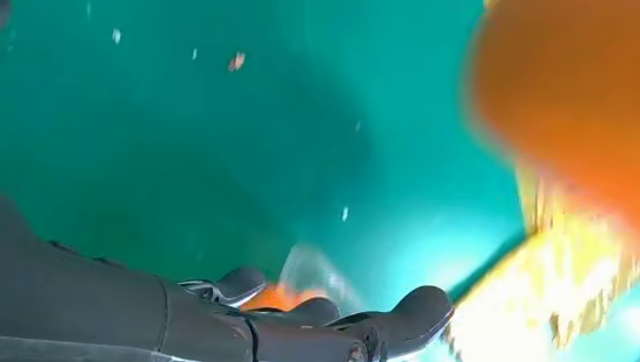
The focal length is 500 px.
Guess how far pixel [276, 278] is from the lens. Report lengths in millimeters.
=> 304
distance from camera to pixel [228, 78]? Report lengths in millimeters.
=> 236
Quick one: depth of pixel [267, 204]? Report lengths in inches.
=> 10.9
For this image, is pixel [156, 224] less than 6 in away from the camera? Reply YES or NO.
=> NO
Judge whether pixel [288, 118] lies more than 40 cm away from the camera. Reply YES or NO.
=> NO
